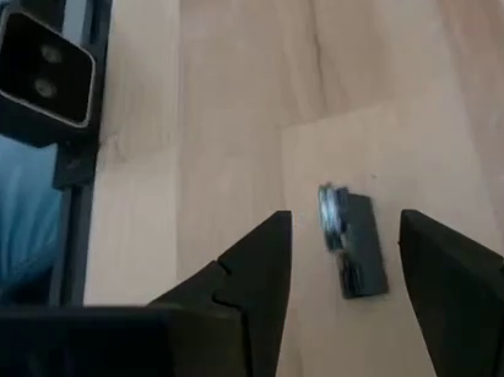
The longest side of the small black binder clip is approximately 35 mm.
